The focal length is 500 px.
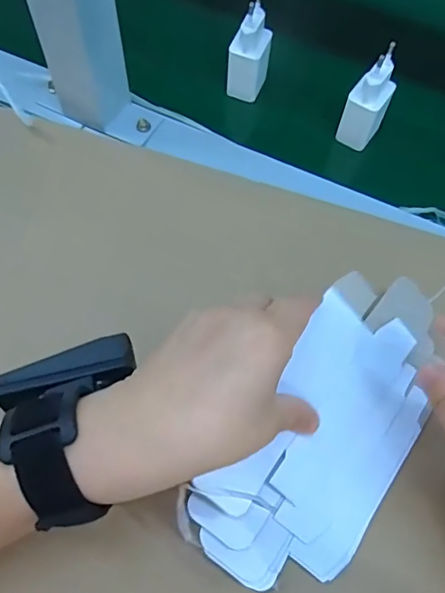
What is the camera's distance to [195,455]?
21.3 cm

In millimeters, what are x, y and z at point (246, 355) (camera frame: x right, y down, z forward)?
(10, 26, 216)

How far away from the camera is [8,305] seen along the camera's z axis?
0.376 m

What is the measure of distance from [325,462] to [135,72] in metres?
0.429

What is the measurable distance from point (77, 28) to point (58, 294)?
0.185m

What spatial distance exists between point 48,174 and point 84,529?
25.9cm

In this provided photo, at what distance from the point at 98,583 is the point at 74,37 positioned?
338mm

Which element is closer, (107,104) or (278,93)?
(107,104)

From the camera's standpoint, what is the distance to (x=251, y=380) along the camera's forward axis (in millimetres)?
217

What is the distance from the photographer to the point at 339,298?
0.297 meters

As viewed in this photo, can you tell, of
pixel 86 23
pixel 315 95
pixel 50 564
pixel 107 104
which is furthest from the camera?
pixel 315 95

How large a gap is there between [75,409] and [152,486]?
0.154ft

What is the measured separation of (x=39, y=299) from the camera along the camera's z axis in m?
0.387

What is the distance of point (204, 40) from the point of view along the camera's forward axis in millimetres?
525

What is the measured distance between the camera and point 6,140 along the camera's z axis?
15.18 inches

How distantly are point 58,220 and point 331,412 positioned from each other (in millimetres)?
255

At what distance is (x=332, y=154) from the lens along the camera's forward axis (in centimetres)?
47.0

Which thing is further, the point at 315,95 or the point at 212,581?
the point at 315,95

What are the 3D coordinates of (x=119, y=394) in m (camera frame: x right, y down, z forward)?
(-0.047, 0.044, 0.227)

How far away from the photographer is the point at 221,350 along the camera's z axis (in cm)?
21.8

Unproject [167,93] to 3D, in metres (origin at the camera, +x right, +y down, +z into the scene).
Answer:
(-0.058, -0.216, 0.543)

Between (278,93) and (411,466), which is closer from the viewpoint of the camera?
(411,466)

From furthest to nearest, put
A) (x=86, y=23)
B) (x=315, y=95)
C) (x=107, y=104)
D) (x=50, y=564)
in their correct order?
(x=315, y=95)
(x=107, y=104)
(x=86, y=23)
(x=50, y=564)
